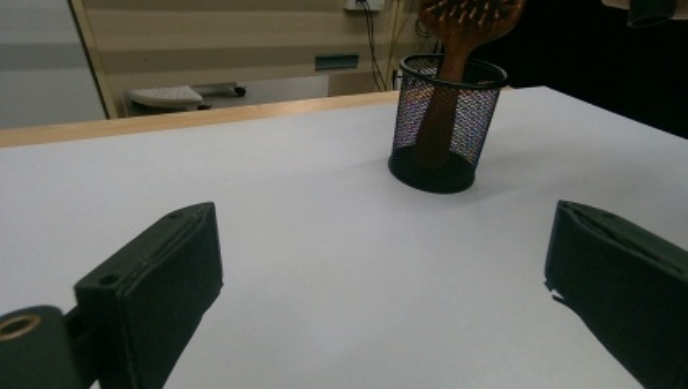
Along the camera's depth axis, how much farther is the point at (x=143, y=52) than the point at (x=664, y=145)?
29.8 inches.
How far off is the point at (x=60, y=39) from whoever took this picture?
41.4 inches.
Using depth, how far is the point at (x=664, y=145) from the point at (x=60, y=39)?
57.2 inches.
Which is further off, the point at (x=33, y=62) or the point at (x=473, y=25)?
The point at (x=33, y=62).
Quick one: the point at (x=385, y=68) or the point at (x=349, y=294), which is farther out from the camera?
The point at (x=385, y=68).
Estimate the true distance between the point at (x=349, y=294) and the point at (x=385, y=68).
62.4 inches.
